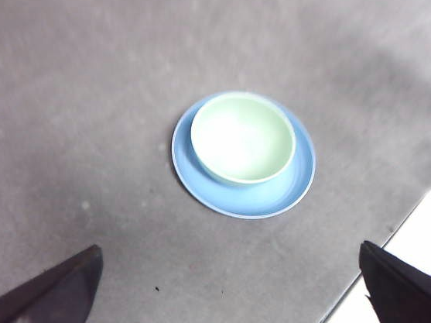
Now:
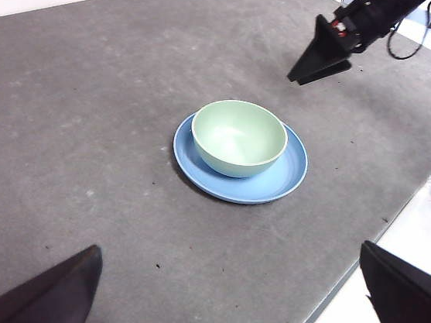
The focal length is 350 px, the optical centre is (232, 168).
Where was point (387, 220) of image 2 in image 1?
[392, 229]
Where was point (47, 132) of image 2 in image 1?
[35, 129]
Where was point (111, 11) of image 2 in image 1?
out of view
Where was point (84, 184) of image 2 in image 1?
[79, 195]
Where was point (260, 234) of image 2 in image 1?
[261, 249]
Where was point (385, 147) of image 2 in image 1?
[400, 139]
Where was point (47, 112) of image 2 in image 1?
[33, 103]
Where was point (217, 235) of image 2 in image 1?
[217, 251]
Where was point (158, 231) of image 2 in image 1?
[157, 249]
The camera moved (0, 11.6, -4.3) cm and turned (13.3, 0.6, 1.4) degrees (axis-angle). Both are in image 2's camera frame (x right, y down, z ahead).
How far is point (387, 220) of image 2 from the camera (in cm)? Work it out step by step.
Same point in image 1: (392, 229)
Lens distortion: small
With the camera's turn undone = (392, 229) rotated by (-13.3, -0.6, -1.4) degrees = (401, 313)
Disparity in y = 313 - 220 = 93 px
Pixels from centre = 313 - 168 = 145 px
Depth = (focal length · move down - pixels from centre · move ahead) / disparity = (350 · 11.6 - 145 · (-4.3)) / 93 = (4060 - (-623.5)) / 93 = 4683.5 / 93 = 50.4 cm
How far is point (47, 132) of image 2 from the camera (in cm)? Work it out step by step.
Same point in image 1: (35, 129)
Lens distortion: small
With the camera's turn undone = (35, 129) rotated by (-13.3, -0.6, -1.4) degrees = (30, 216)
Disparity in y = 216 - 132 = 84 px
Pixels from centre = 216 - 168 = 48 px
Depth = (focal length · move down - pixels from centre · move ahead) / disparity = (350 · 11.6 - 48 · (-4.3)) / 84 = (4060 - (-206.4)) / 84 = 4266.4 / 84 = 50.8 cm
